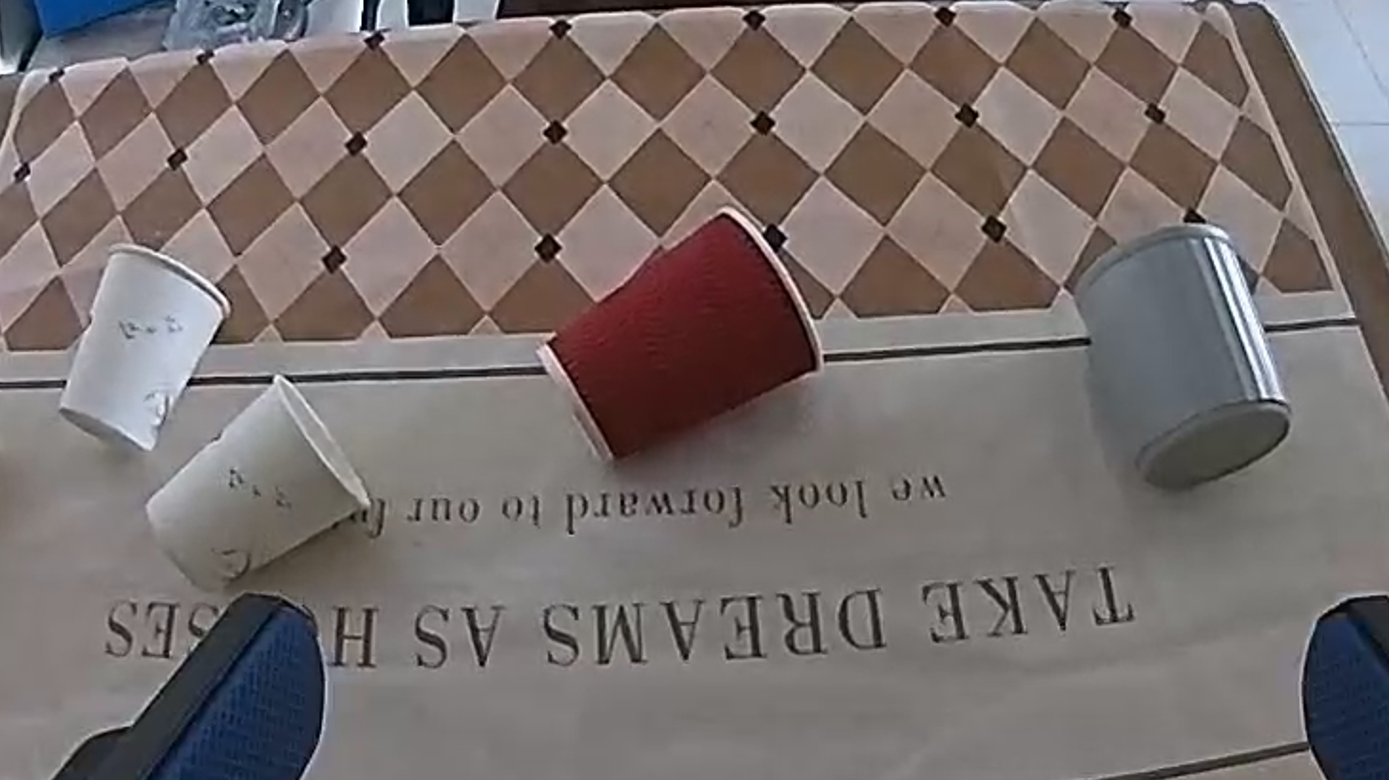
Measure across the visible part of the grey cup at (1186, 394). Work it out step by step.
True size ≈ 12.1 cm
Edge pixels: (1136, 238), (1215, 480)
Apparent size = √((1215 − 1136)² + (480 − 238)²) = 255 px
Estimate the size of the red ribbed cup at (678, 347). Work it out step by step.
True size ≈ 11.0 cm
Edge pixels: (577, 412), (792, 275)
Apparent size = √((792 − 577)² + (412 − 275)²) = 255 px
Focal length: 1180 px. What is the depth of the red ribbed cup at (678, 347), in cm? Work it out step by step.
Depth = focal length × true size ÷ apparent size = 1180 × 11.0 ÷ 255 = 50.9 cm
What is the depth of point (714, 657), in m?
0.487
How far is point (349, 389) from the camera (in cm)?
55.3
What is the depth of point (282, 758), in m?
0.103
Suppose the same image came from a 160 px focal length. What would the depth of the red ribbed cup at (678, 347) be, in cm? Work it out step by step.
Depth = focal length × true size ÷ apparent size = 160 × 11.0 ÷ 255 = 6.9 cm
